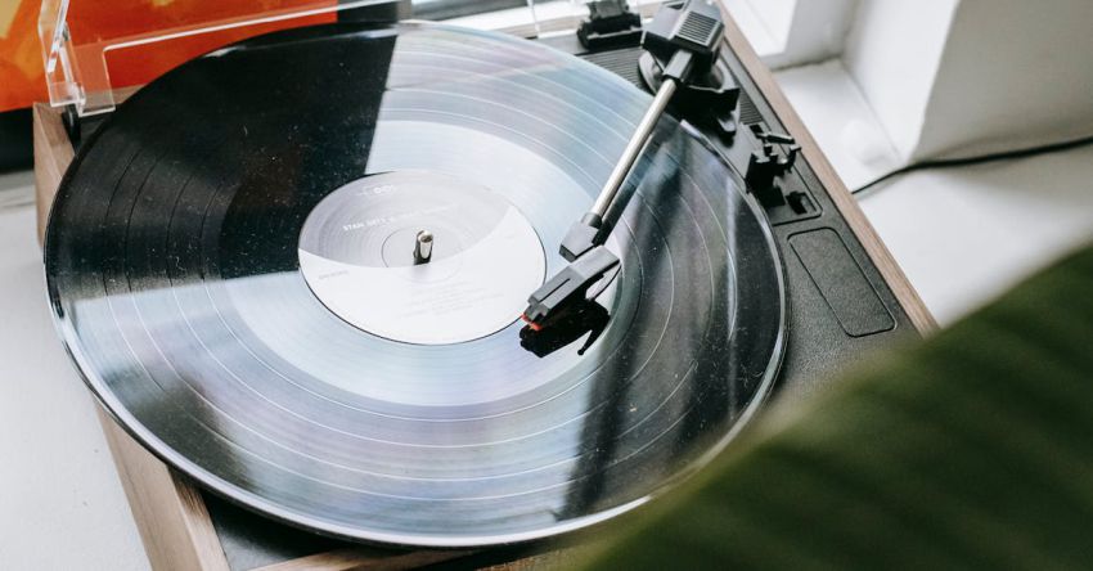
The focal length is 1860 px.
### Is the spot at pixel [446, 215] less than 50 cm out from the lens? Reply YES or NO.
NO

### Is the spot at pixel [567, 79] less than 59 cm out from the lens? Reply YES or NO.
NO

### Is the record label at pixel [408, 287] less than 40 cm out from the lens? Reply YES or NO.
NO

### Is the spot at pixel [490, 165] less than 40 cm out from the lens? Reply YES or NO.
NO

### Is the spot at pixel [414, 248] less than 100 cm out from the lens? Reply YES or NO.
YES

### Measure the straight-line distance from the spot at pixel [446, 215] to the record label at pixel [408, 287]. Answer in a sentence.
A straight line from the spot at pixel [446, 215] to the record label at pixel [408, 287] would be 1.8 in long.

